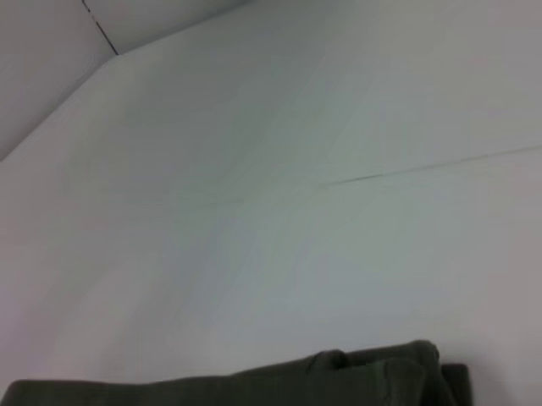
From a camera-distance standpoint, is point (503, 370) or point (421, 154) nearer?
point (503, 370)

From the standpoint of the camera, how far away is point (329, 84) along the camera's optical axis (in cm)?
55.0

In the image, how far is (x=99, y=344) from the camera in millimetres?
376

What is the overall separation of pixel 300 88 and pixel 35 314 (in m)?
0.350

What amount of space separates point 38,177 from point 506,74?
627mm

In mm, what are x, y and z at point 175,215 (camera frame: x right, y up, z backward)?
(-93, -10, -477)

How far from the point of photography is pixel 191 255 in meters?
0.414

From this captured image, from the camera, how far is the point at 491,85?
0.411 m

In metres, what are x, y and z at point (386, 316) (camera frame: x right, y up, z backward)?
(0.060, -0.061, -0.281)

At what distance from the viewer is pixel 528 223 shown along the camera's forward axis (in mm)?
288

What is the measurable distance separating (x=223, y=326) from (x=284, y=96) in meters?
0.319

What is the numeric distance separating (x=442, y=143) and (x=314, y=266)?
5.39 inches

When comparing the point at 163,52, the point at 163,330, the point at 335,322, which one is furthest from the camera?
the point at 163,52

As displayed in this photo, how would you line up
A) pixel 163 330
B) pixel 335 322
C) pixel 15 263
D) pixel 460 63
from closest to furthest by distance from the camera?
pixel 335 322
pixel 163 330
pixel 460 63
pixel 15 263

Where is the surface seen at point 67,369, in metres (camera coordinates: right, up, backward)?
(-0.149, -0.118, -0.370)

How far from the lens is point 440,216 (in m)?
0.323

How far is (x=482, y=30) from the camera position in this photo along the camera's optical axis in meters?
0.490

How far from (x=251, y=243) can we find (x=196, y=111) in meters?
0.328

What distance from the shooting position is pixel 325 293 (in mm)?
316

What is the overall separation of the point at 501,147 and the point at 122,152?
1.573 ft

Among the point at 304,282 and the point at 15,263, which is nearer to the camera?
the point at 304,282

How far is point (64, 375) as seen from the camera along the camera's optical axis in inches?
14.36

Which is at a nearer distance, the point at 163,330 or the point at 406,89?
the point at 163,330
